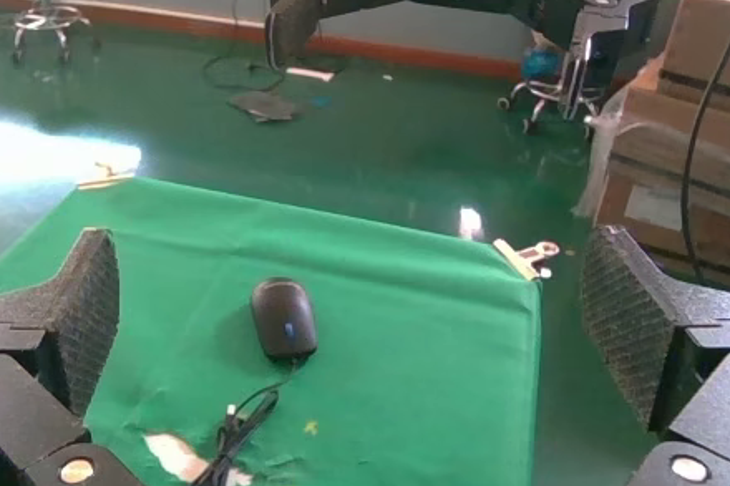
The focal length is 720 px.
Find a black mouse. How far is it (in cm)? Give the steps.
Location: (282, 319)
Edges: (274, 279), (295, 365)
Size in pixels = sqrt((295 - 274)**2 + (365 - 279)**2) = 89 px
True size ~ 8.4 cm
Distance from the camera = focal length * true size / size in pixels = 720 * 8.4 / 89 = 68.0 cm
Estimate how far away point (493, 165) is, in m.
2.409
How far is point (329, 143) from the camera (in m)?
2.495
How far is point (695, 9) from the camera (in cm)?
166.5
